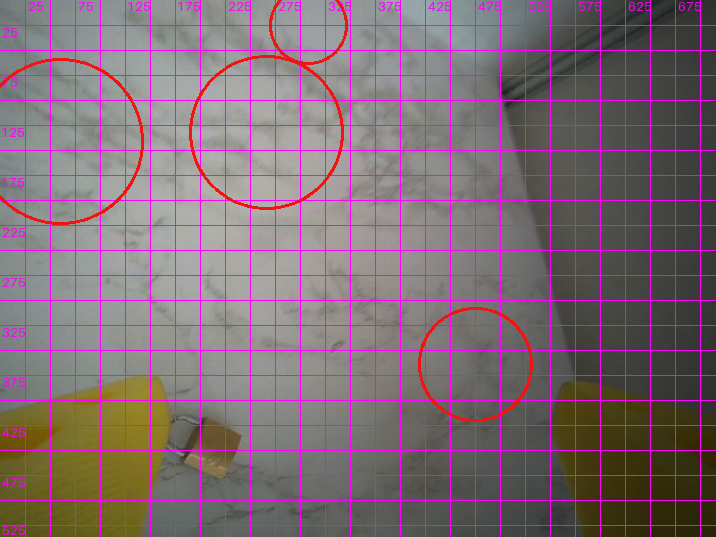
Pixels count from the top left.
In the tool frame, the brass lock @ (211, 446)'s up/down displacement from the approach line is 12.5 cm down.
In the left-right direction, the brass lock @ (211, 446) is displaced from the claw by 8.0 cm to the left.
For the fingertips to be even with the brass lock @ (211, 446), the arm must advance 8.6 cm.
